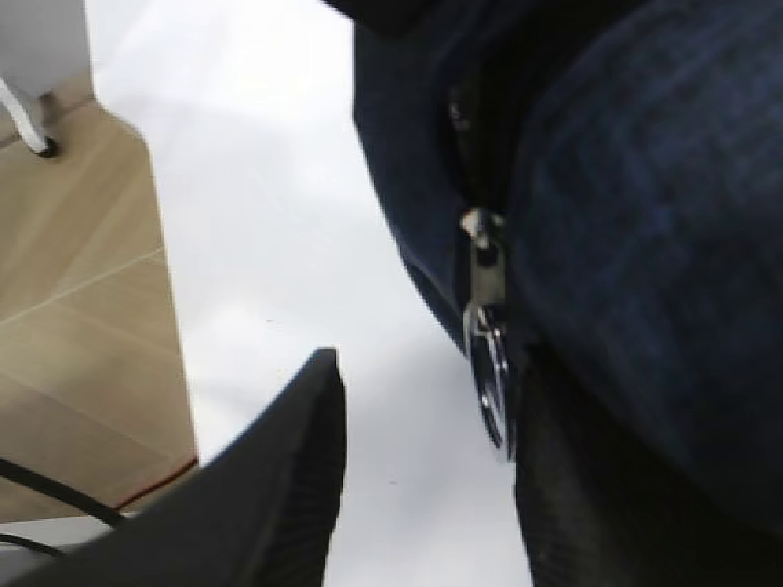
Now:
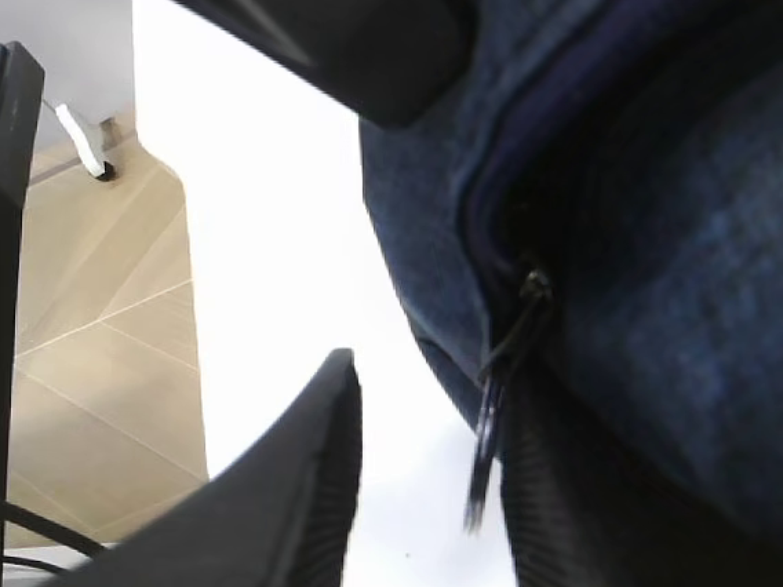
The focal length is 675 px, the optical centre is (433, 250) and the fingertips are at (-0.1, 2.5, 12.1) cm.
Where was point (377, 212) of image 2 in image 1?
[367, 125]
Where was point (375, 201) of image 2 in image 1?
[367, 114]
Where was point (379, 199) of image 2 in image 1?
[371, 110]
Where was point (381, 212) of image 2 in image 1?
[371, 124]
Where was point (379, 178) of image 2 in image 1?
[373, 89]
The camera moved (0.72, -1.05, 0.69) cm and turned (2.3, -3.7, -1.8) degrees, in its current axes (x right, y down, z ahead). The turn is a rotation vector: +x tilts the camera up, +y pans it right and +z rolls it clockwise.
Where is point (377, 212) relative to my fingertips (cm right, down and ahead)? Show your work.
In image 1: (367, 125)
Lens distortion: small
With the camera's turn undone = (367, 125) rotated by (-2.3, 3.7, 1.8) degrees = (415, 152)
Disparity in y = 152 − 212 = -60 px
Pixels from centre = 152 − 250 = -98 px
Depth = (focal length × move down − pixels from centre × move ahead) ÷ disparity = (675 × (-1.05) − (-98) × 0.69) ÷ (-60) = (-708.75 − (-67.62)) ÷ (-60) = -641.13 ÷ (-60) = 10.7 cm
Right of the camera = (x − centre x) × depth ÷ focal length = (377 − 433) × 10.7 ÷ 675 = -0.9 cm
Down from the camera = (y − centre y) × depth ÷ focal length = (212 − 250) × 10.7 ÷ 675 = -0.6 cm
Offset = (right, down, depth) − fingertips = (-0.9, -0.6, 10.7) − (-0.1, 2.5, 12.1) = (-0.8, -3.1, -1.4) cm
Is that point where the fingertips would close? no
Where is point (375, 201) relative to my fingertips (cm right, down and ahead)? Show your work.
In image 1: (367, 114)
Lens distortion: small
With the camera's turn undone = (367, 114) rotated by (-2.3, 3.7, 1.8) degrees = (415, 141)
Disparity in y = 141 − 201 = -60 px
Pixels from centre = 141 − 250 = -109 px
Depth = (focal length × move down − pixels from centre × move ahead) ÷ disparity = (675 × (-1.05) − (-109) × 0.69) ÷ (-60) = (-708.75 − (-75.21)) ÷ (-60) = -633.54 ÷ (-60) = 10.6 cm
Right of the camera = (x − centre x) × depth ÷ focal length = (375 − 433) × 10.6 ÷ 675 = -0.9 cm
Down from the camera = (y − centre y) × depth ÷ focal length = (201 − 250) × 10.6 ÷ 675 = -0.8 cm
Offset = (right, down, depth) − fingertips = (-0.9, -0.8, 10.6) − (-0.1, 2.5, 12.1) = (-0.8, -3.3, -1.5) cm
Is that point where the fingertips would close? no
